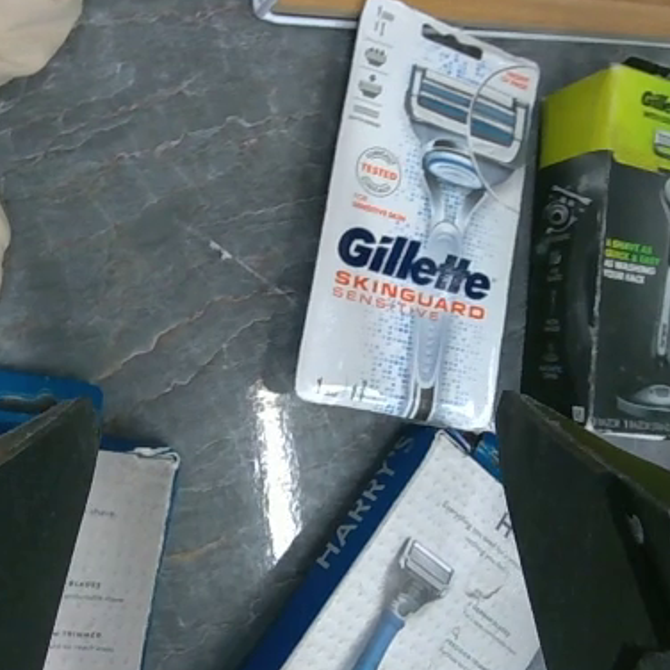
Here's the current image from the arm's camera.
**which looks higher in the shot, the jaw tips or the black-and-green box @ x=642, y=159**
The black-and-green box @ x=642, y=159

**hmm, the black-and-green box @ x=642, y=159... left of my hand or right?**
Right

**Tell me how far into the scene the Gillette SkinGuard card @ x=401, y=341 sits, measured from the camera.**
330 mm

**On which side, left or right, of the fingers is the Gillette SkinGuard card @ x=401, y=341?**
Right

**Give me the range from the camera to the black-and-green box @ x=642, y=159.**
348 mm

